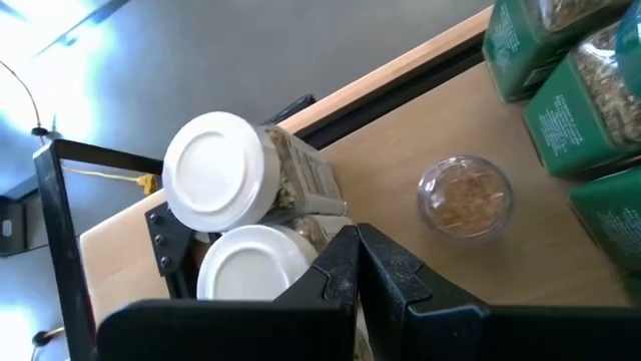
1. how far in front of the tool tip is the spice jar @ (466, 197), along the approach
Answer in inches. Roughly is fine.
Around 1 inch forward.
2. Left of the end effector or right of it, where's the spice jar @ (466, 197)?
Looks like right.
